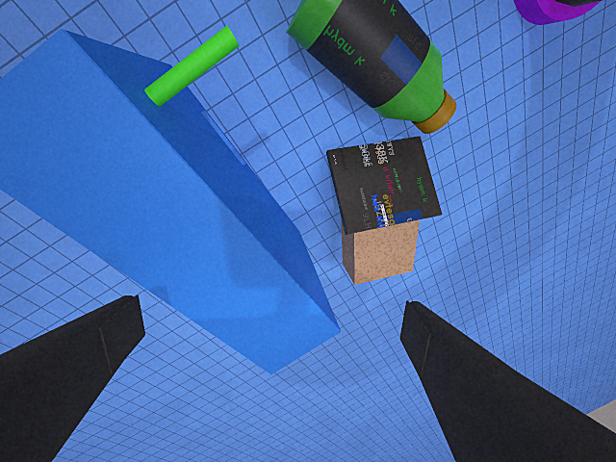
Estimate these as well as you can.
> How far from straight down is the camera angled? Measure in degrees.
32
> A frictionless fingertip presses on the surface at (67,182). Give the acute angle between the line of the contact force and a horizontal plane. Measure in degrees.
90
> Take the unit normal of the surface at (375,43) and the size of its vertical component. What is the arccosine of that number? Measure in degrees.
13
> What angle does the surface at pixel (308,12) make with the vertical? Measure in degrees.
50
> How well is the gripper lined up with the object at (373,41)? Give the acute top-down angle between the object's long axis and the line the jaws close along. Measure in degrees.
32
